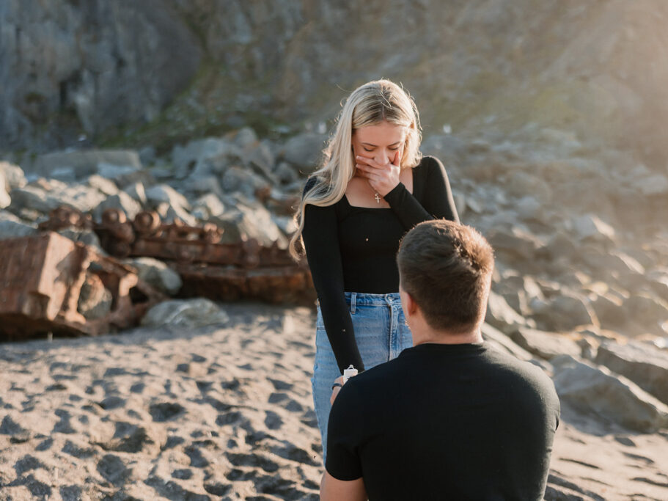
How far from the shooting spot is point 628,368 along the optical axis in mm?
6305

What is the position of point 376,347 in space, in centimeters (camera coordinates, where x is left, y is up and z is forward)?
(-17, -39, 241)

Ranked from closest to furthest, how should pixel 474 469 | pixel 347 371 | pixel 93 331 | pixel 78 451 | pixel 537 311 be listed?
pixel 474 469, pixel 347 371, pixel 78 451, pixel 93 331, pixel 537 311

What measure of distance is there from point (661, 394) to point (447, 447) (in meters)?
5.29

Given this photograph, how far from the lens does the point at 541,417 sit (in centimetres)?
167

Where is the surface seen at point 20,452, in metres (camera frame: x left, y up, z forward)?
(1.83, -1.18, 3.49)

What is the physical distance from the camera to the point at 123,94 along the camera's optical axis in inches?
1269

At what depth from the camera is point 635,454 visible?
4638 mm

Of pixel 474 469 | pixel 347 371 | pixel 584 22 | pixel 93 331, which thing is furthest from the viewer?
pixel 584 22

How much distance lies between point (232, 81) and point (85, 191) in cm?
2109

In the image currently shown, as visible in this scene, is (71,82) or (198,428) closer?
(198,428)

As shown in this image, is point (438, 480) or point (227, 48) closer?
point (438, 480)

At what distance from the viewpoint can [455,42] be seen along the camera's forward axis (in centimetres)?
2885

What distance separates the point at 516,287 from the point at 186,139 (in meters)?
20.6

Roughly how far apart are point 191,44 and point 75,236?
94.0ft

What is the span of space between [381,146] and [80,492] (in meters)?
2.45

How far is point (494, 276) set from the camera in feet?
34.8

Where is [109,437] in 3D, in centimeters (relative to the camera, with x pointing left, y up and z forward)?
(146, -122, 389)

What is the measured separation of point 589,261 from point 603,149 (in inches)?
410

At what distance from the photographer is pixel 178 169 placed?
17744 mm

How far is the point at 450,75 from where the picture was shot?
90.8ft

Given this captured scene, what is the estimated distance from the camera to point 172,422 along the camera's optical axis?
424cm

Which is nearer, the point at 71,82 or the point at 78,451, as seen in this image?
the point at 78,451
